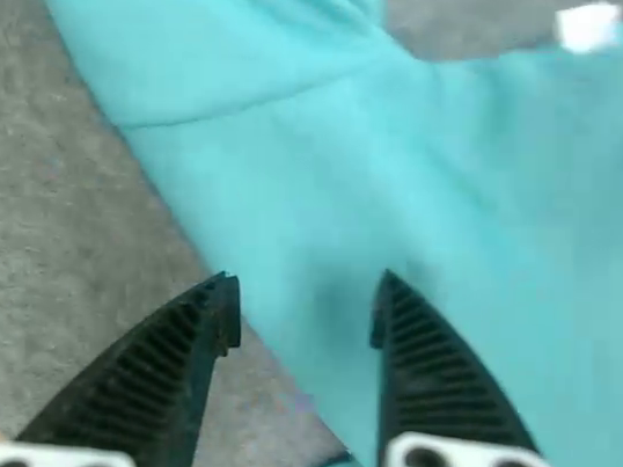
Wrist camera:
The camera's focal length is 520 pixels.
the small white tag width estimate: 18 mm
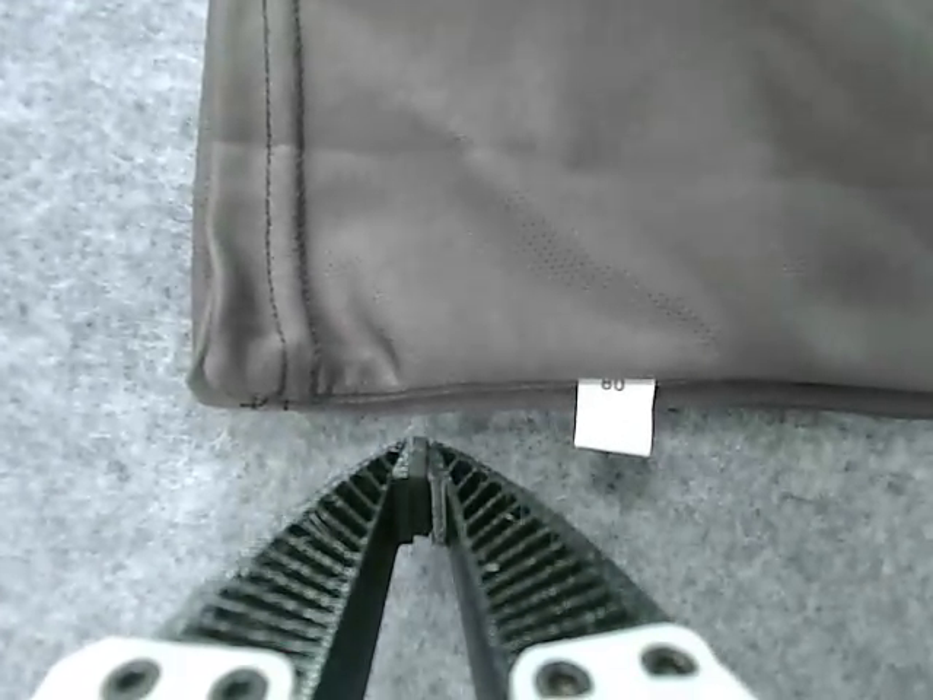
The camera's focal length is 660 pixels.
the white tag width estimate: 14 mm
